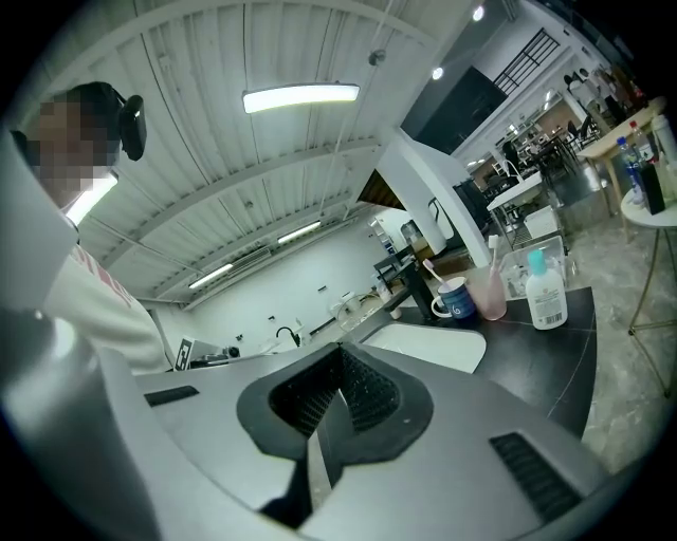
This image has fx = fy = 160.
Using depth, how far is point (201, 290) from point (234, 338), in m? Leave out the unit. 1.678
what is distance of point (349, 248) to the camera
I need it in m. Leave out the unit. 5.005
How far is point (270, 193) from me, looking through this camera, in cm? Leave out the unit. 248.0
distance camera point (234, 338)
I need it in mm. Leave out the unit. 3840
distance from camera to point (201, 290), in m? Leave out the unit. 3.661
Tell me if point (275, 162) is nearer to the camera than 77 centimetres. Nope.
